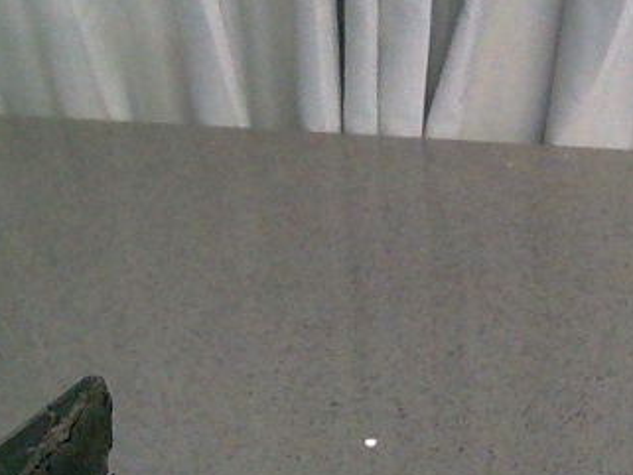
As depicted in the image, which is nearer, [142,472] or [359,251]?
[142,472]

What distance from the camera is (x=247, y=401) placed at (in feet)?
1.38

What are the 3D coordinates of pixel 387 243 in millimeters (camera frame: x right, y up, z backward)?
(49, -4, -539)

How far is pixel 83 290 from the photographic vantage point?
0.52 metres

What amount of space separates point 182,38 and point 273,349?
0.34 metres

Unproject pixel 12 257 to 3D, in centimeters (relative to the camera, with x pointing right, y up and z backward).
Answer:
(-20.8, -1.4, -55.6)

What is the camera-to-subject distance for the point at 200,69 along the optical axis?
2.269 ft

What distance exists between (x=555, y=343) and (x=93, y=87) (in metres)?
0.49

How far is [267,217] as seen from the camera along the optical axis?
22.77 inches

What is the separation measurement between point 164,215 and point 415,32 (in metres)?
0.24

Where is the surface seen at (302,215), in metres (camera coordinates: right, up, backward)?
(-0.009, 0.016, -0.578)

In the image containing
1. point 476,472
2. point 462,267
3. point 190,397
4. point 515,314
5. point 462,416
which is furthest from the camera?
point 462,267

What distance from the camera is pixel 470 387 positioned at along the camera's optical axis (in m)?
0.42

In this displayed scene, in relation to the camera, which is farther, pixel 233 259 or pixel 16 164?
pixel 16 164

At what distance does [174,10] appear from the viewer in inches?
26.69

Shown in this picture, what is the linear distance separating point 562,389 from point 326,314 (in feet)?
0.48

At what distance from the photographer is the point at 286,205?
23.26 inches

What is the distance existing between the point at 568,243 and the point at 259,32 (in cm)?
31.6

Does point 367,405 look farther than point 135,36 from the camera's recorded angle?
No

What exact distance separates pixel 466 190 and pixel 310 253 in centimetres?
13.9

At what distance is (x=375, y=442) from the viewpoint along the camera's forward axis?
15.27 inches

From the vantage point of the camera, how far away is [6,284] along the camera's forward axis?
52.9 cm

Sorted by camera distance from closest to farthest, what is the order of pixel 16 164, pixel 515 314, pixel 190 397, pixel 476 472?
pixel 476 472 < pixel 190 397 < pixel 515 314 < pixel 16 164
